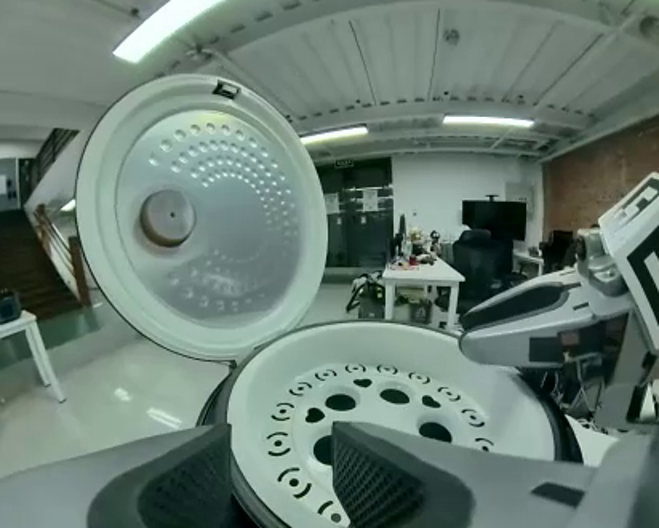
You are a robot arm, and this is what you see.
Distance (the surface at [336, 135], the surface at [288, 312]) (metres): 3.47
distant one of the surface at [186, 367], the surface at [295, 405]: surface at [186, 367]
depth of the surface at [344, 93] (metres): 2.91
